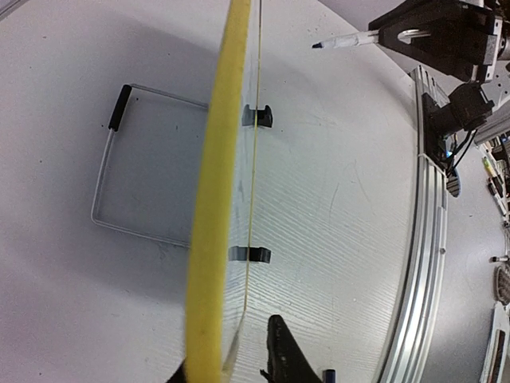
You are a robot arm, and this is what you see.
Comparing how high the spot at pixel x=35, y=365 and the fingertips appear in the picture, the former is lower.
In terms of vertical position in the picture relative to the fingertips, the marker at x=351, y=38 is further up.
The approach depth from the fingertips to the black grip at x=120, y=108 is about 20.0 cm.
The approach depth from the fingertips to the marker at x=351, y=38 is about 13.0 cm.
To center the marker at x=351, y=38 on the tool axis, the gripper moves 7.2 cm to the right and 11.1 cm up.
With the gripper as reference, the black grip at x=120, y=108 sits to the left.
